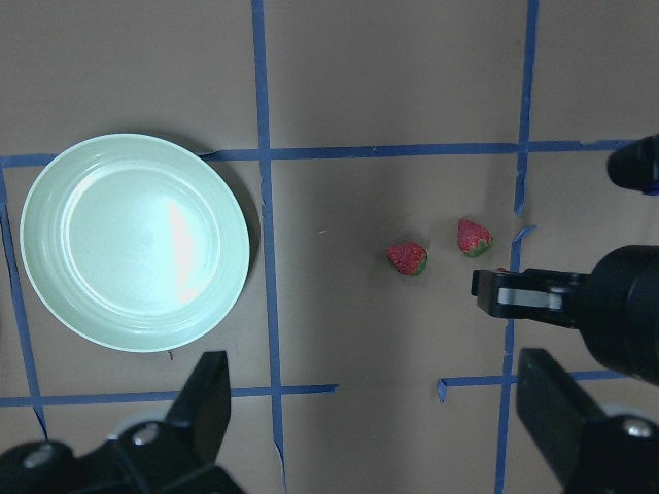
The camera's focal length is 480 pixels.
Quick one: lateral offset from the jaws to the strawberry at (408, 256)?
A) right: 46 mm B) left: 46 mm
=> A)
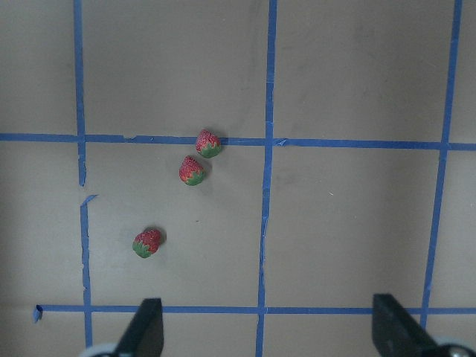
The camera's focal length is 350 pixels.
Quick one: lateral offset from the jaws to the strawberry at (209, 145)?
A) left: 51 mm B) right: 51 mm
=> A)
